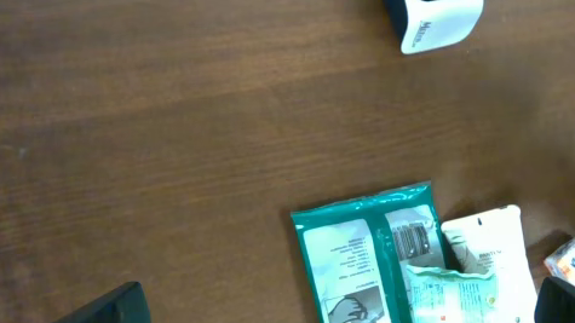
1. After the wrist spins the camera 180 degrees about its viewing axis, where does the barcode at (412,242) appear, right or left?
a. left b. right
a
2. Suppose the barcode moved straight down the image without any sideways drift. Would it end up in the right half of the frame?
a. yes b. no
a
